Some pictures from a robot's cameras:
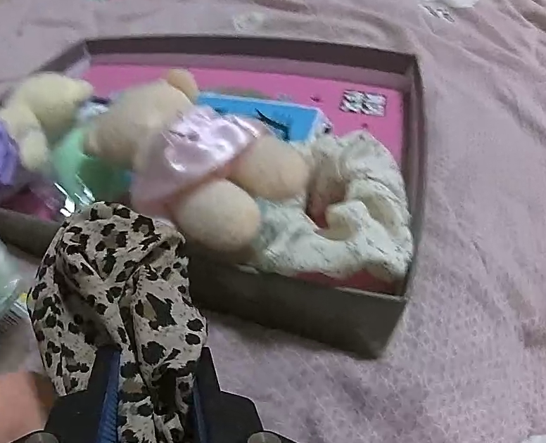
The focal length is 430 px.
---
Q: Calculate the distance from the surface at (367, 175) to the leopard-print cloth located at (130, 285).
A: Around 11.9 centimeters.
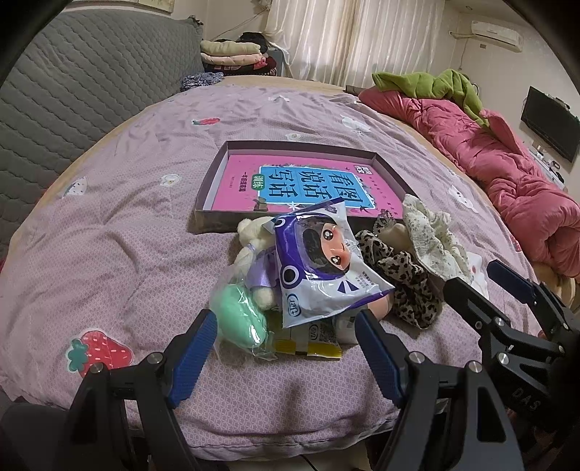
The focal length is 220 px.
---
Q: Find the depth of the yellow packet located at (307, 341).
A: Around 16.6 centimeters.
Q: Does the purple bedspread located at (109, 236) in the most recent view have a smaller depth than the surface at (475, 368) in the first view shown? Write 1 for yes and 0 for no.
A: 0
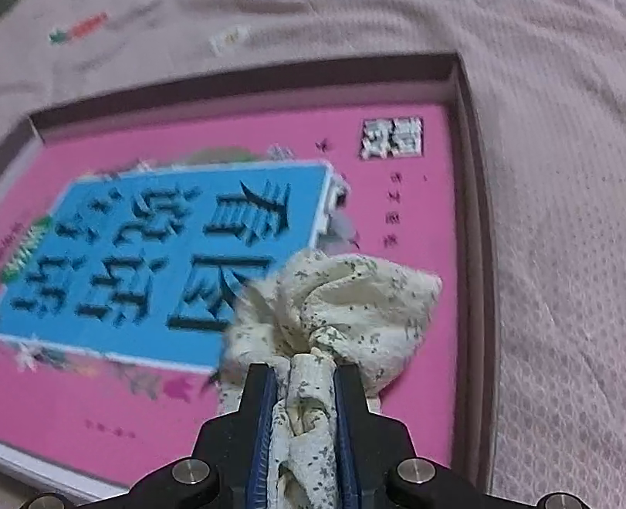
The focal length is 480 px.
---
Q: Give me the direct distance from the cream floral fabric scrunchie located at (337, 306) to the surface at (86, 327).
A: Around 12.4 centimeters.
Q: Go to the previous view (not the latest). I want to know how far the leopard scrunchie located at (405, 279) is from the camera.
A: Around 17.5 centimeters.
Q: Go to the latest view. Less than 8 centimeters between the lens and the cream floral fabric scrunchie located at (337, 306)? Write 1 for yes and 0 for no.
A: 0
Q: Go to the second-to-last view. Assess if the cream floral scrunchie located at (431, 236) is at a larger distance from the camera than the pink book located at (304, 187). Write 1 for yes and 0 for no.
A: 0
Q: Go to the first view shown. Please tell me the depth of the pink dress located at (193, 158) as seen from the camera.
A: Around 14.8 centimeters.
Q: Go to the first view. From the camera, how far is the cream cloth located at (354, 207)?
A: Around 16.9 centimeters.
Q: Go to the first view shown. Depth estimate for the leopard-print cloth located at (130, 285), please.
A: Around 11.4 centimeters.
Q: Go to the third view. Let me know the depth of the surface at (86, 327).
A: Around 18.9 centimeters.
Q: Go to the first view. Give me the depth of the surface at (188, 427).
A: Around 9.4 centimeters.
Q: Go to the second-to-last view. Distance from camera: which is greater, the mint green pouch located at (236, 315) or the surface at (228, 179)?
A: The surface at (228, 179).
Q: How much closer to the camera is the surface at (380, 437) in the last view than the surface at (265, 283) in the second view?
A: 6.7 centimeters.
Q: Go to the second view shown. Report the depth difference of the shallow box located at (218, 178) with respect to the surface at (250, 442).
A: Around 18.1 centimeters.
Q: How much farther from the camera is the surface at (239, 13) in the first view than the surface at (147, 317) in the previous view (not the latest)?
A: 25.5 centimeters.
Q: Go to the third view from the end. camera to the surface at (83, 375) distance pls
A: Around 10.8 centimeters.
